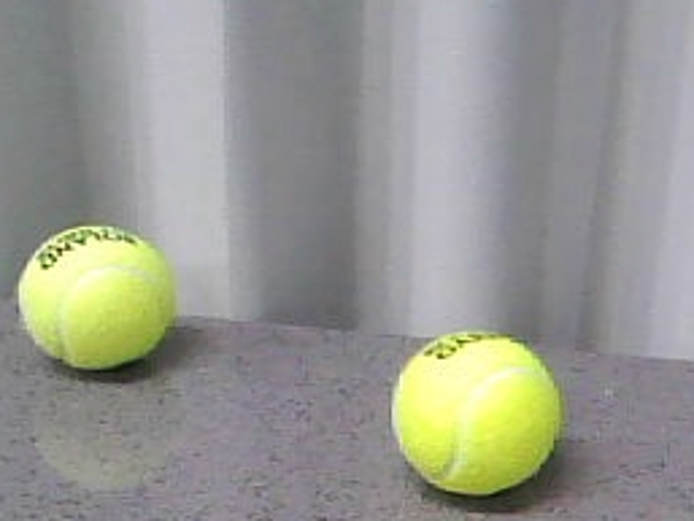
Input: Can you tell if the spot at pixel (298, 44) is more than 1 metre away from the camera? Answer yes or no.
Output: no
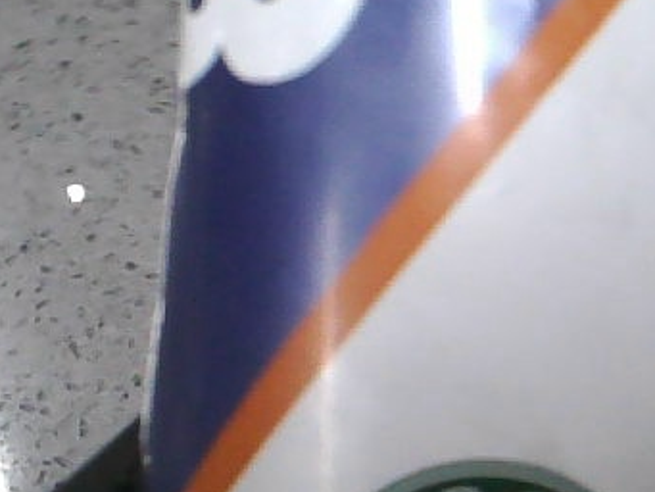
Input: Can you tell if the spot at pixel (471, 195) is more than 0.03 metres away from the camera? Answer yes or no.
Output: yes
